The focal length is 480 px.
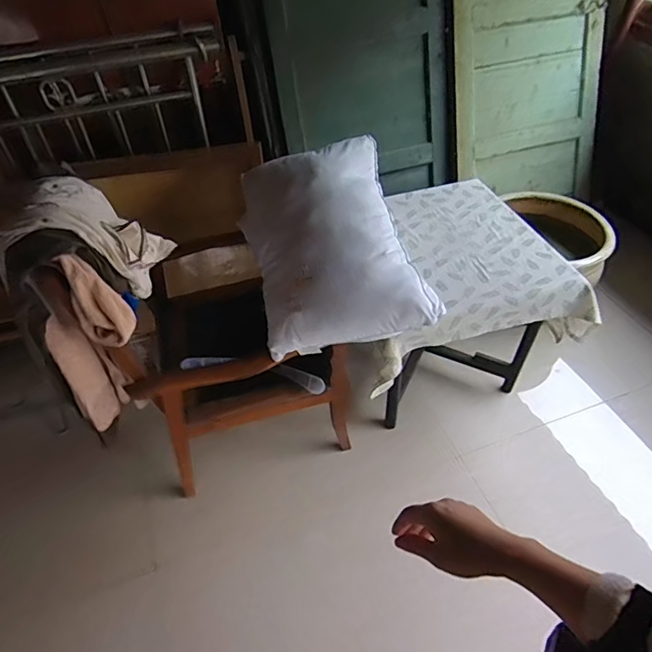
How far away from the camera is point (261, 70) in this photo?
5.756ft

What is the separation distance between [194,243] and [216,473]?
0.888m

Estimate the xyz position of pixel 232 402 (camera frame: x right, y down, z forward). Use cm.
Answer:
(-27.0, 22.0, 138.9)

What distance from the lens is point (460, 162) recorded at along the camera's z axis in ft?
7.081

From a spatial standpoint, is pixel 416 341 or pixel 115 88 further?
pixel 115 88

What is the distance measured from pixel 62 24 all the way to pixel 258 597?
6.069 ft

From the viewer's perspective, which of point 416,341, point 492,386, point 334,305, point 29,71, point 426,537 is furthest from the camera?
point 492,386

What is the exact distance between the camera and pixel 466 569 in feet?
1.545

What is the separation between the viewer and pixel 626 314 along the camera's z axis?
2.020 meters

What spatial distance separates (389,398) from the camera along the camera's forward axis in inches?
64.21

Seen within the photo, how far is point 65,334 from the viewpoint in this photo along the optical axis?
1.027 metres

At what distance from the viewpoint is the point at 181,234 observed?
6.536ft

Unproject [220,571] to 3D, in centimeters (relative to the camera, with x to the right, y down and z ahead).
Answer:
(-31.8, 73.8, 145.2)

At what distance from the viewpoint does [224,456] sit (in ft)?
5.807

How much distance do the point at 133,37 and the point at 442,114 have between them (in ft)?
4.033

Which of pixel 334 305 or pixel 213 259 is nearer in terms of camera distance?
pixel 334 305

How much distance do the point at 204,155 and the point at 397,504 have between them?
1.454 m

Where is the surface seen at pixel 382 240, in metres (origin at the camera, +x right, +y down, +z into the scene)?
(0.139, -0.213, 1.214)

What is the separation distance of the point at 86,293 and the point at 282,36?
129.0 cm

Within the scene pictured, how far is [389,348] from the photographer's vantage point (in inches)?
51.91

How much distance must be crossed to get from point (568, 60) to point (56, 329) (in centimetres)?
229.0

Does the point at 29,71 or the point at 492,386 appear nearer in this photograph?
the point at 29,71

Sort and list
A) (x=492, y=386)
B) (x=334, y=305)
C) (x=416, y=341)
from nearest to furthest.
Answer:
1. (x=334, y=305)
2. (x=416, y=341)
3. (x=492, y=386)
